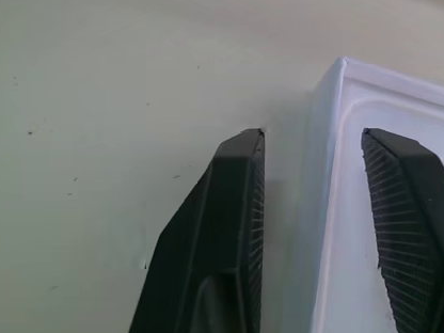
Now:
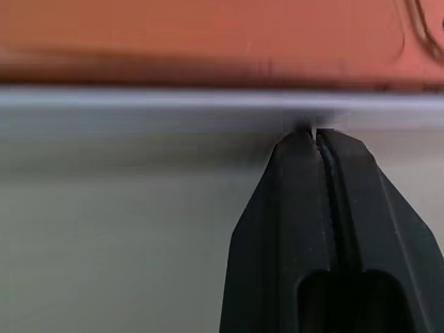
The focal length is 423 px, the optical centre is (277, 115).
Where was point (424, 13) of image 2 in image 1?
out of view
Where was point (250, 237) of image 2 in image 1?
on the gripper
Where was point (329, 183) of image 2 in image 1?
on the gripper
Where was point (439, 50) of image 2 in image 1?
out of view
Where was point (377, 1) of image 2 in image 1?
out of view
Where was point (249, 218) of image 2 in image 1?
on the gripper
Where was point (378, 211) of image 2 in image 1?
on the gripper
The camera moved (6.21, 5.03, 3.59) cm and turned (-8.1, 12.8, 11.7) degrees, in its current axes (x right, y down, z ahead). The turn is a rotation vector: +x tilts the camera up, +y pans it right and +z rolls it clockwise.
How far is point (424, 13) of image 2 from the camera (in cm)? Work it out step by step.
Same point in image 1: out of view, so can't triangulate
Estimated depth: about 10.3 cm
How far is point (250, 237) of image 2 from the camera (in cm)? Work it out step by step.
Same point in image 1: it moves with the camera, so can't triangulate
Estimated depth: about 6.4 cm
